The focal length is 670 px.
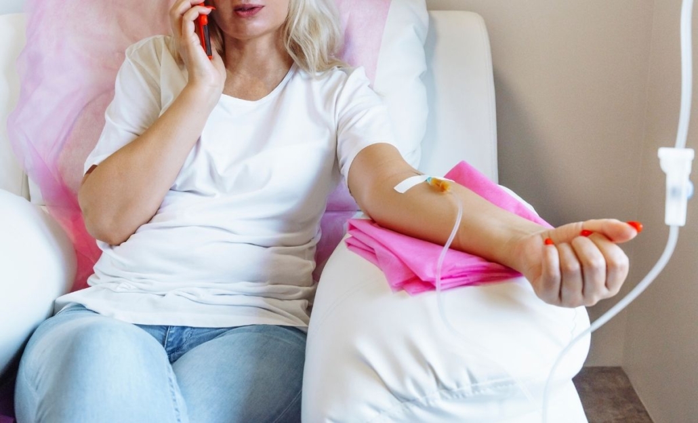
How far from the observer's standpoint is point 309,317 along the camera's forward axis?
112cm

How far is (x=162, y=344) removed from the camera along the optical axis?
1.01m

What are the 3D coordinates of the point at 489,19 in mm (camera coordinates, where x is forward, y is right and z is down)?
(1497, 316, -432)

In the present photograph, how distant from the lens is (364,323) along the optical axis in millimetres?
777

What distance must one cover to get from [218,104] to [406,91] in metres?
0.38

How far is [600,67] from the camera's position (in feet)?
4.83

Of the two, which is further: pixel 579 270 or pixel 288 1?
pixel 288 1

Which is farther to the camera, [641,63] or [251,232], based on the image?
[641,63]

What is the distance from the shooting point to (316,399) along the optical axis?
2.52ft

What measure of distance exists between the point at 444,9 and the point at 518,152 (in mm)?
370

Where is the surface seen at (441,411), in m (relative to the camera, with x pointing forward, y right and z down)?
(0.74, 0.10, 0.22)

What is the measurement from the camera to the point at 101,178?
3.62 ft

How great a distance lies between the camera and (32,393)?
87 cm

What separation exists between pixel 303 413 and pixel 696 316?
821 millimetres

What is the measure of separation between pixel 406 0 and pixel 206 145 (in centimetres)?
53

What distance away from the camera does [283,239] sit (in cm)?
115

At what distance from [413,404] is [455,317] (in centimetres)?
11

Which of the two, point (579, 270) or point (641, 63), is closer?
point (579, 270)

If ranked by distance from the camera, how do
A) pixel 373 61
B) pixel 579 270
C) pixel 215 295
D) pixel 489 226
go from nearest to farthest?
pixel 579 270, pixel 489 226, pixel 215 295, pixel 373 61

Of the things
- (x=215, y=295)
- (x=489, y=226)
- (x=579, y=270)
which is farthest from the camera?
(x=215, y=295)

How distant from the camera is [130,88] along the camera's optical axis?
121cm

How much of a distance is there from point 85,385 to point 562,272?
558 millimetres

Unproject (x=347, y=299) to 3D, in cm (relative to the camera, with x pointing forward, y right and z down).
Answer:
(85, 0, 11)
